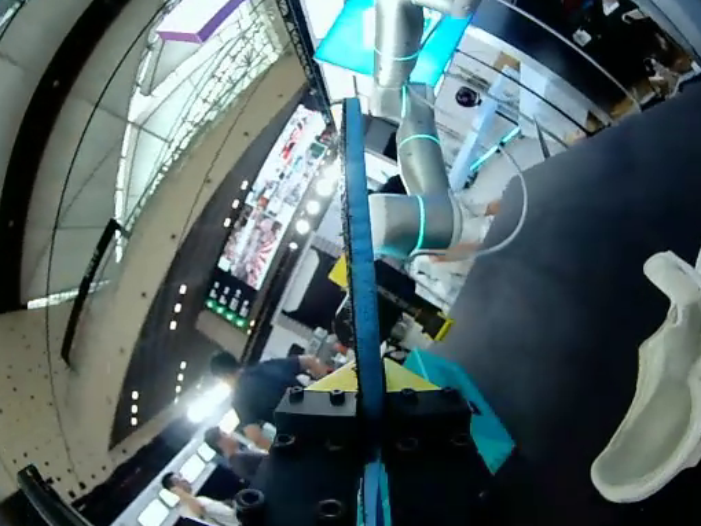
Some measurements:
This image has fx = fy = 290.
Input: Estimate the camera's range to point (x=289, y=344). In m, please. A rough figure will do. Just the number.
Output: 7.8
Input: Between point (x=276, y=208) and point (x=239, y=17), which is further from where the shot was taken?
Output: point (x=276, y=208)
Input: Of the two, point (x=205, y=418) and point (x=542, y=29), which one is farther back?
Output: point (x=205, y=418)
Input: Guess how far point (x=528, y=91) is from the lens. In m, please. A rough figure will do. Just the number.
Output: 1.4
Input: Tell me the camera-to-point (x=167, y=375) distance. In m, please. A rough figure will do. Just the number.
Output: 6.6
